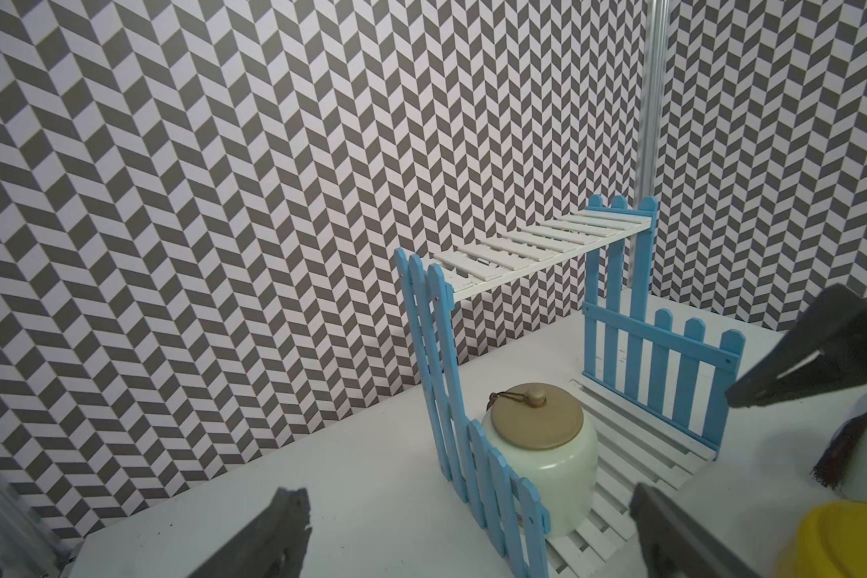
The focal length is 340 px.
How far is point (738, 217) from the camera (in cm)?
69.7
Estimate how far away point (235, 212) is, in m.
0.459
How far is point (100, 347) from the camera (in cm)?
43.2
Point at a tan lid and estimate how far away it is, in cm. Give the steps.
Position in the image: (536, 424)
Opposite edges: (490, 416), (583, 416)
Size in pixels = 583 − 490 = 93 px
Actual size ≈ 9.6 cm
Distance = focal length × actual size ÷ size in pixels = 340 × 9.6 ÷ 93 = 35.1 cm
